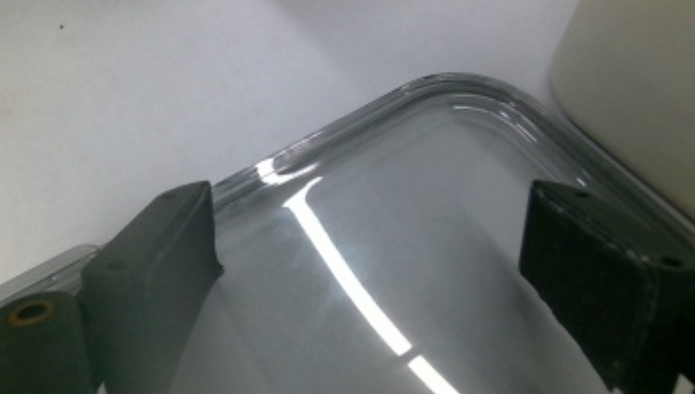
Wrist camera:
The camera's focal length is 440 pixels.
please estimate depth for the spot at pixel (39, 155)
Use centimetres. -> 12.3 centimetres.
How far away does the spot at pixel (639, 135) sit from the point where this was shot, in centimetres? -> 11.4 centimetres.
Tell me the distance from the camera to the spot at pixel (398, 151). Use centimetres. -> 12.6 centimetres.
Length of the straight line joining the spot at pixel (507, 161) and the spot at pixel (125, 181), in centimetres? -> 10.8 centimetres.
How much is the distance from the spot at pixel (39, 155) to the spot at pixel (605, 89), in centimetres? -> 15.9 centimetres.
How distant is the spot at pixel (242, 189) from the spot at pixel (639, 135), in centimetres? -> 10.5 centimetres.
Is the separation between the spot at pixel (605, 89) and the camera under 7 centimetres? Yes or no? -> No.
